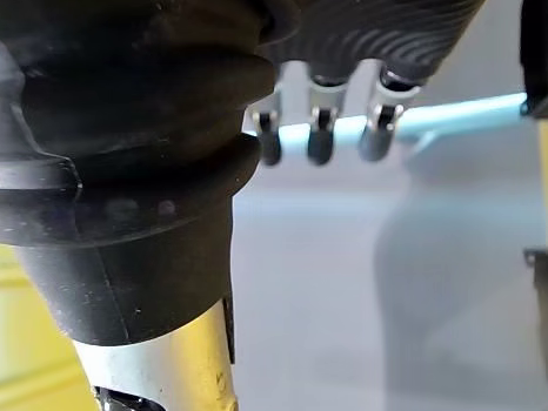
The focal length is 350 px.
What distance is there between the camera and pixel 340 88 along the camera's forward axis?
0.151 m

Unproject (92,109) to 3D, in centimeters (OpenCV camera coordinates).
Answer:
(-2.6, -1.4, 5.1)

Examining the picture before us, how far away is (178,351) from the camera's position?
8.3 centimetres

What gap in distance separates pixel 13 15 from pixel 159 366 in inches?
2.88

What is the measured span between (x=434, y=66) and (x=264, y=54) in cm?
5.6

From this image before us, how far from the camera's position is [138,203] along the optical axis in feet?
0.194

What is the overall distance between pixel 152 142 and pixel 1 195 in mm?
28

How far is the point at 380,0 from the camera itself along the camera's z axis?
0.259 feet

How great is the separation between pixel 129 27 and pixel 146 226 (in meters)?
0.031

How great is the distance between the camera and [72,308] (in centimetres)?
7.3

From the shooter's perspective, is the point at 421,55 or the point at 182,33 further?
the point at 421,55

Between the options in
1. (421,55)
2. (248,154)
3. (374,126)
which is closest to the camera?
(248,154)

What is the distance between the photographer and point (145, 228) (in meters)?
0.061

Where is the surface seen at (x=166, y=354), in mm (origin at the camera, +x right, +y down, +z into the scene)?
(-25, 34, 82)

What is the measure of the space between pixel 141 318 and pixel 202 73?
0.052 meters

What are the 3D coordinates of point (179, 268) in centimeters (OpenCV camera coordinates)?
(-2.0, 1.3, 7.3)

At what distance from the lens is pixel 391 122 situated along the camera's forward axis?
0.544ft

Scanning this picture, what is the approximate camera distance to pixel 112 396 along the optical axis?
0.082 meters

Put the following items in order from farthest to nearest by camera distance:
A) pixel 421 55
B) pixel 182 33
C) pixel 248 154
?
pixel 421 55, pixel 248 154, pixel 182 33

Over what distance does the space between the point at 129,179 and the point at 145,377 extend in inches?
1.97

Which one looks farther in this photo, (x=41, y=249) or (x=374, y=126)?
(x=374, y=126)

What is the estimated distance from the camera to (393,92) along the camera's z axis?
0.141 metres

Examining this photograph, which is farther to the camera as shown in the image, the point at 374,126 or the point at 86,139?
the point at 374,126
